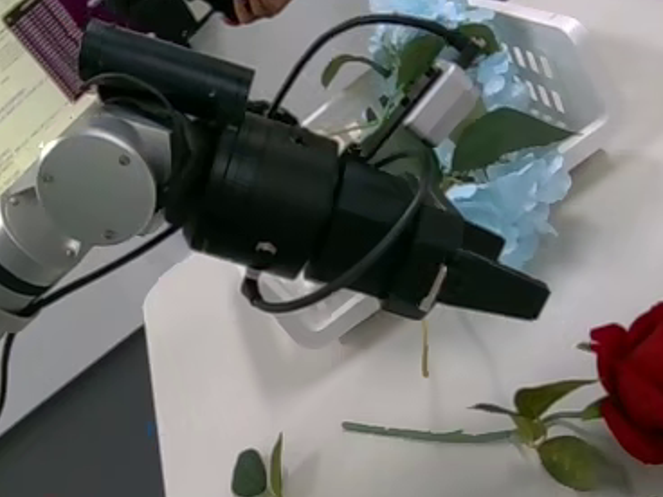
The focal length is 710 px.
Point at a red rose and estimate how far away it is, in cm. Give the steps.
Pixel: (640, 375)
Edge pixels: (634, 321), (634, 456)
Size in pixels = 456 − 321 = 135 px
Physical size ≈ 8.3 cm
Distance from the camera = focal length × physical size / size in pixels = 710 × 8.3 / 135 = 43.7 cm
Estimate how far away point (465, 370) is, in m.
0.581
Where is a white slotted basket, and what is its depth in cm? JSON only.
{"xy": [559, 65], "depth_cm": 64.8}
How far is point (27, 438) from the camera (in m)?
2.838
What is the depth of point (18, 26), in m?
1.878
